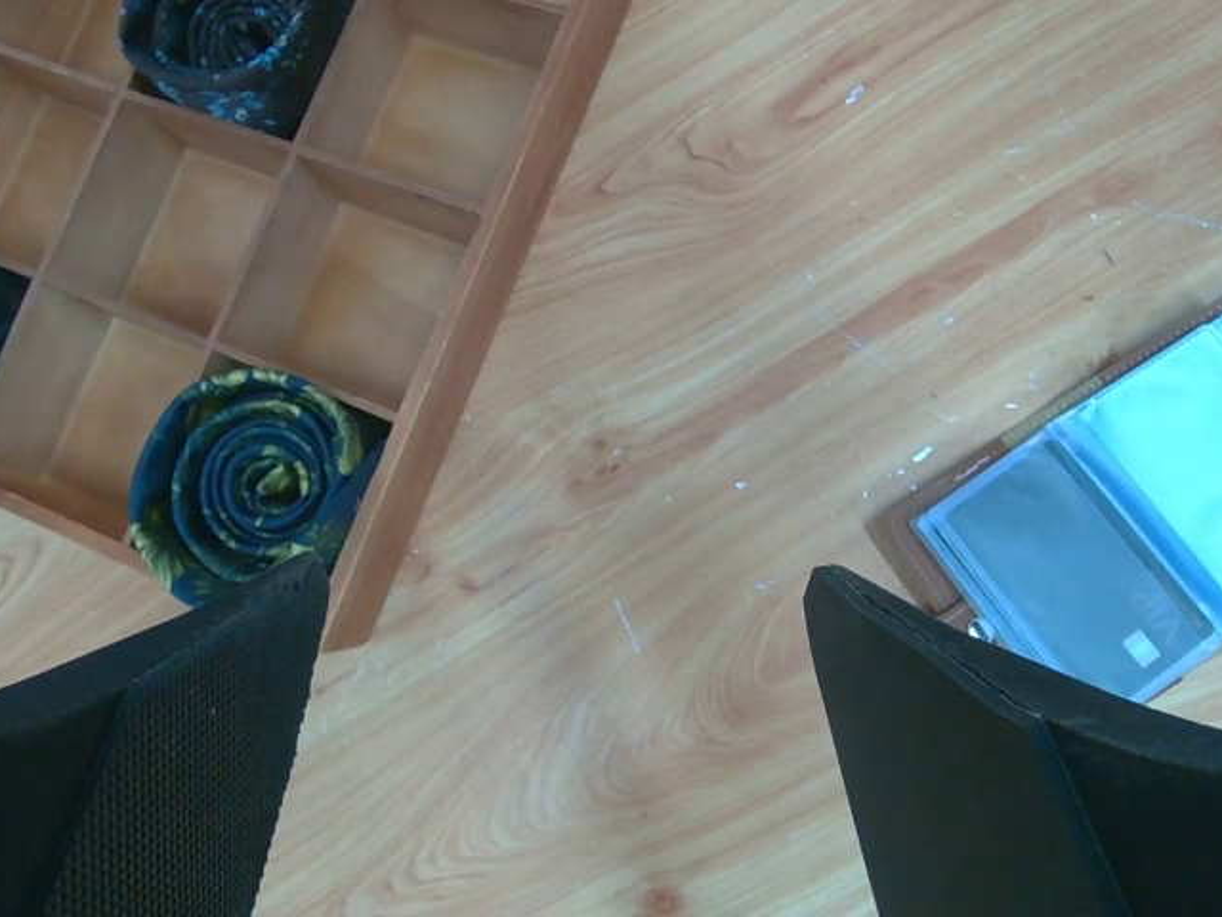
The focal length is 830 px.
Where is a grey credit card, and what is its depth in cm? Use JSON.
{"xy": [1058, 572], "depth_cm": 29.0}
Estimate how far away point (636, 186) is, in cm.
34.8
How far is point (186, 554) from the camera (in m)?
0.298
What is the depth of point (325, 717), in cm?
33.8
